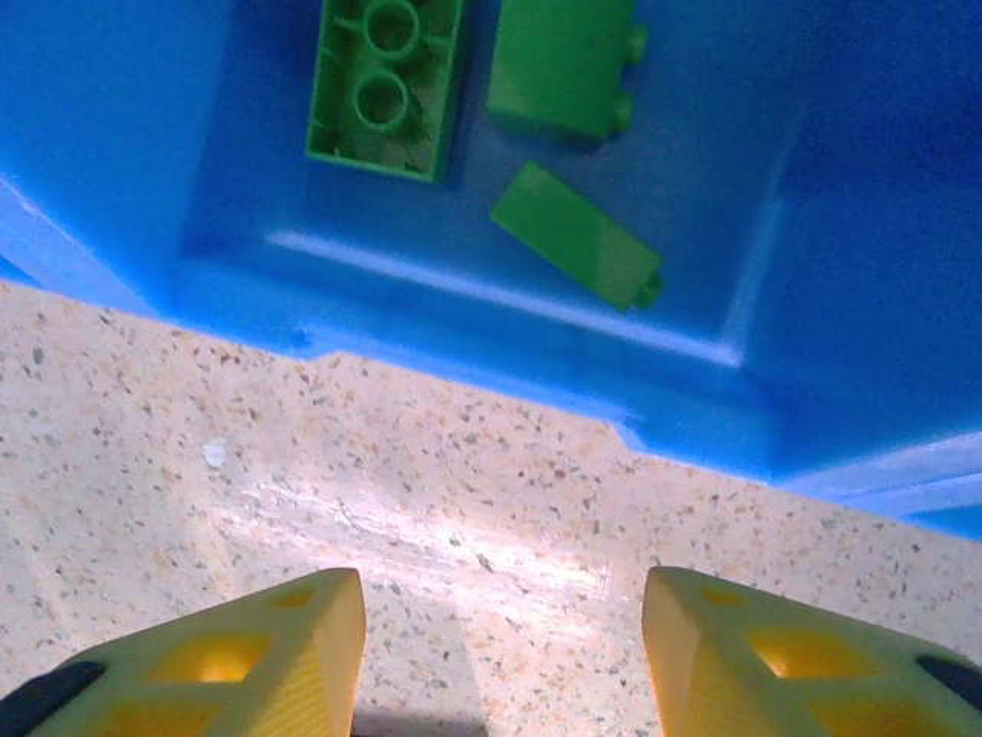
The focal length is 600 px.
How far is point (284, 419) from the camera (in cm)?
18.8
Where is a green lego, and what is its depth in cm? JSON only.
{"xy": [540, 211], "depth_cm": 14.2}
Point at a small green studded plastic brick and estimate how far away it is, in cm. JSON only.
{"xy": [563, 52], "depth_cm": 13.2}
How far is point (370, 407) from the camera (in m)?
0.184
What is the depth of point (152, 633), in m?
0.069
